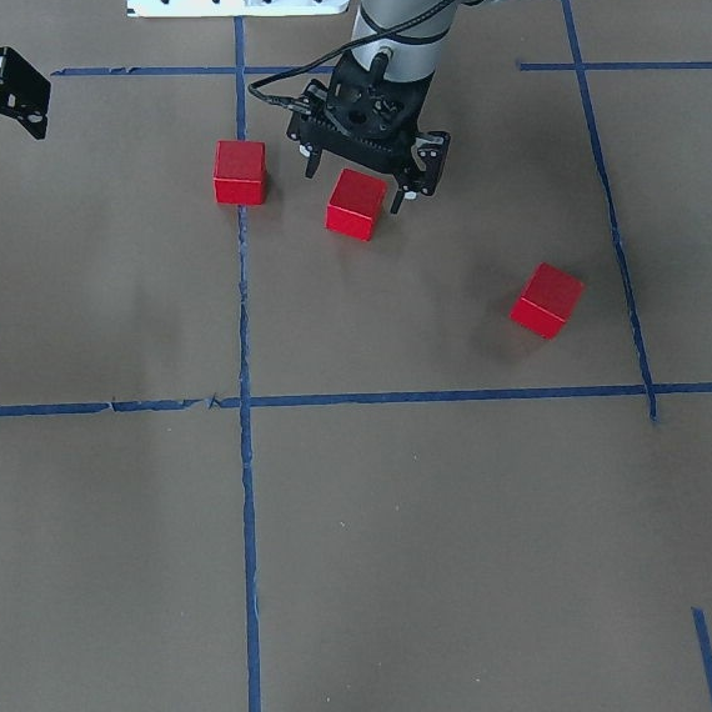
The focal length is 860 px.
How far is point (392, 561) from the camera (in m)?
0.78
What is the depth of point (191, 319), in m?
0.87
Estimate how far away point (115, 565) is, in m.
0.77
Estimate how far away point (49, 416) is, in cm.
82.2
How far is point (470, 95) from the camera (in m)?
1.00
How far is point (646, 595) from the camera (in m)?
0.77
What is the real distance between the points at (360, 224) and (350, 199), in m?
0.03
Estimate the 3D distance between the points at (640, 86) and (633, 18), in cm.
10.7
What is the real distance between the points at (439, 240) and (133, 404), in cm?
36.0
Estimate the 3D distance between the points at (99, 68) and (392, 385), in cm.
49.5
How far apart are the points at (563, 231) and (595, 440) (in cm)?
22.8
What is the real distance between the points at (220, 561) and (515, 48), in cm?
67.3
